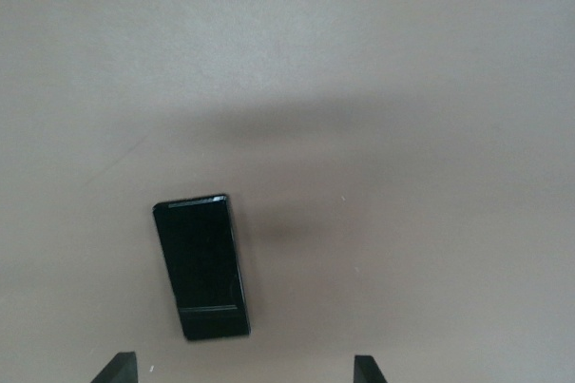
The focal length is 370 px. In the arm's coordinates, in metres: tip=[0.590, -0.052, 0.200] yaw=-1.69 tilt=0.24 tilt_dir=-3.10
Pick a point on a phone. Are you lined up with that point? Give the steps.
Phone: at (193, 227)
Spot straight below the gripper: (250, 217)
Error right in the image ≈ -0.055 m
Error up in the image ≈ -0.006 m
Image right, in the arm's axes = (cos(yaw), sin(yaw)) = (cos(-1.69), sin(-1.69)) = (-0.119, -0.993)
Image up, in the arm's axes = (-sin(yaw), cos(yaw)) = (0.993, -0.119)
Move = error right · image right + error up · image up = -0.055 · (-0.119, -0.993) + (-0.006) · (0.993, -0.119) = (0.001, 0.055) m
New position = tip + move = (0.590, -0.052) + (0.001, 0.055) = (0.591, 0.003) m
Length of the move = √(0.001² + 0.055²) = 0.055 m
Lined up (within 0.02 m)? 0.055 ≥ 0.02, so no
